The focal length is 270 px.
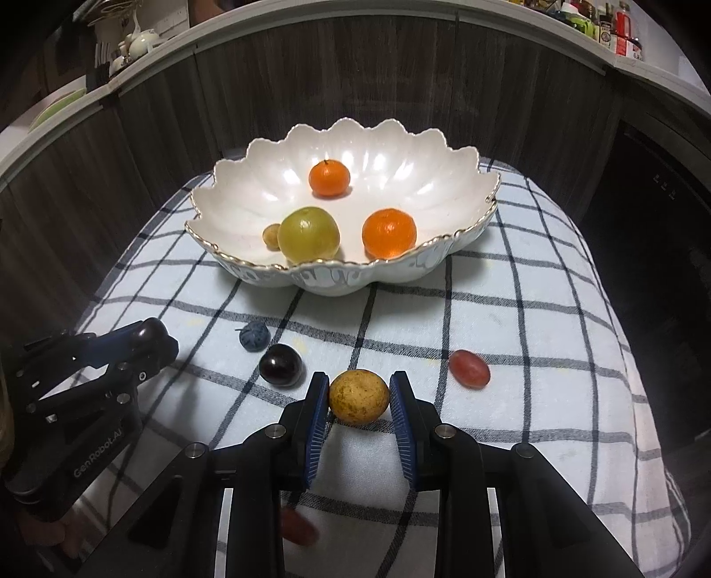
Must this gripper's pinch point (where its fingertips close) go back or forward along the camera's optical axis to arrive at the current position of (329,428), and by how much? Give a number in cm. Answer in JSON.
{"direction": "forward", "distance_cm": 2.0}

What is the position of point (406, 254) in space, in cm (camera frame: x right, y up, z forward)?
(2.6, 2.8, 14.5)

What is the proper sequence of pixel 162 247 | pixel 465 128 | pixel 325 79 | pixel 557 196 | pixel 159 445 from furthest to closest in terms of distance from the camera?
pixel 557 196 > pixel 465 128 > pixel 325 79 > pixel 162 247 > pixel 159 445

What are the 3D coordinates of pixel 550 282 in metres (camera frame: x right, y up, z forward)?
(0.175, 0.022, 0.206)

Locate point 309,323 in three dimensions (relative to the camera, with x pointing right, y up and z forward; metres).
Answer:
(-0.037, -0.012, 0.199)

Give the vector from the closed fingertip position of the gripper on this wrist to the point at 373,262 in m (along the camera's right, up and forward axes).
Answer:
(0.007, 0.060, 0.021)

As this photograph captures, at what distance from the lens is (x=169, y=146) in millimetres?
565

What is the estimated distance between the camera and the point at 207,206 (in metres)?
0.219

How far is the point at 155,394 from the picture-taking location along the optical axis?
160 millimetres

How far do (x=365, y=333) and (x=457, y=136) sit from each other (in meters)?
0.541

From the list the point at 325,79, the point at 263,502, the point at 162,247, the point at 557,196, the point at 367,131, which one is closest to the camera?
the point at 263,502

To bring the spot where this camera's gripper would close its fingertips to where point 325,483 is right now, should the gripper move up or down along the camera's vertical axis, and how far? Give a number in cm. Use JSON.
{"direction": "down", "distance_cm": 6.2}

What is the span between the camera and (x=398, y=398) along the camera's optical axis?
9.6 cm

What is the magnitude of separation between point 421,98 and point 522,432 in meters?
0.596

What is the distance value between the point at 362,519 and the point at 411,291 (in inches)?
6.48

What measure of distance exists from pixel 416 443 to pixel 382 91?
614 mm

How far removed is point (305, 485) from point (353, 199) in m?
0.279

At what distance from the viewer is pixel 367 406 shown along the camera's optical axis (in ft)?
0.348

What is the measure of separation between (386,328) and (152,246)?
304 mm

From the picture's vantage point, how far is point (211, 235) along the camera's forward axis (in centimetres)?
19.7

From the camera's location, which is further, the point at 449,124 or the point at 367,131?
the point at 449,124

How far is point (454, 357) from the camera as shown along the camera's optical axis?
165mm

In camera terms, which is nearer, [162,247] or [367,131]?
[162,247]

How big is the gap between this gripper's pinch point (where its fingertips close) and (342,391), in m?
0.021

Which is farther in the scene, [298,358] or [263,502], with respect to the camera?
[298,358]

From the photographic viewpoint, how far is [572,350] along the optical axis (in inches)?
6.39

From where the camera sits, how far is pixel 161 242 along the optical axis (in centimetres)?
27.2
